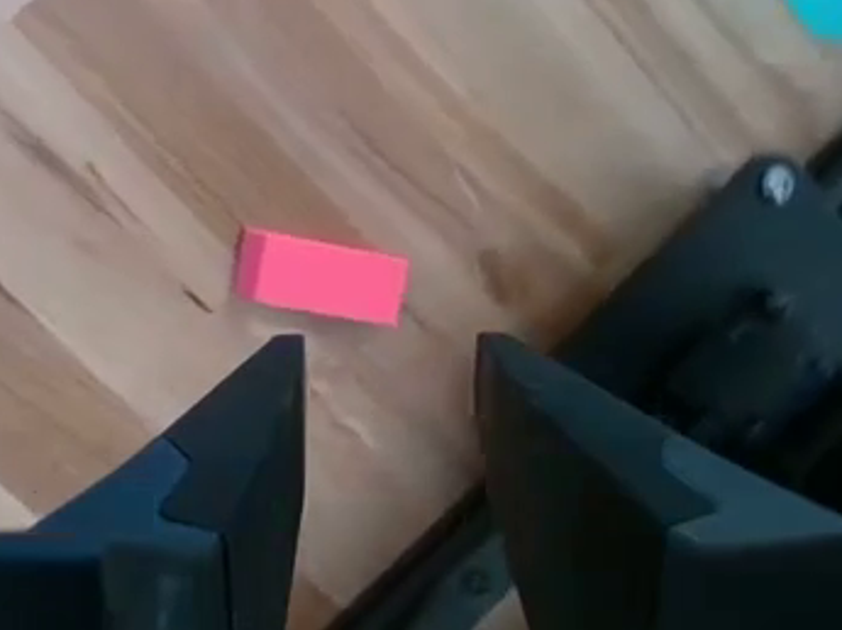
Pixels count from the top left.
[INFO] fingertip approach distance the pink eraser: 12.4cm.
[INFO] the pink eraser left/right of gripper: Left.
